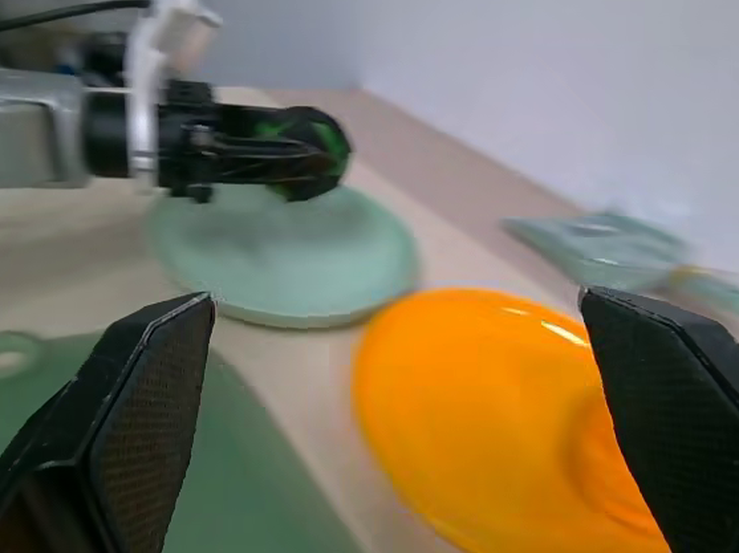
(1) Need depth of the spot at pixel (516, 291) from the camera.
Solution: around 41.5 centimetres
(2) The spot at pixel (275, 231) is how far from the spot at pixel (146, 94)?
Solution: around 16.0 centimetres
(3) Which one is closer to the lens, the spot at pixel (449, 303) or the spot at pixel (146, 94), in this image?
Solution: the spot at pixel (146, 94)
(4) How much is the distance from the spot at pixel (503, 438) to the spot at pixel (449, 303)?
Solution: around 11.1 centimetres
(5) At what distance from the camera does the spot at pixel (275, 231) appear?
Solution: around 40.9 centimetres
(6) Distance from the spot at pixel (353, 493) to the spot at pixel (516, 291)?
Solution: around 23.2 centimetres
